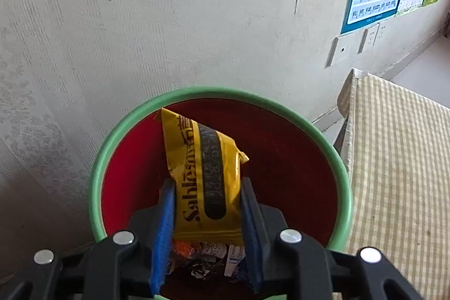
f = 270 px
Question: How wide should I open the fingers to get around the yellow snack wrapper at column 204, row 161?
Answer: 0.029 m

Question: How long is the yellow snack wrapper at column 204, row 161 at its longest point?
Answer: 0.053 m

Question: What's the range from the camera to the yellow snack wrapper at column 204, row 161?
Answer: 0.114 m

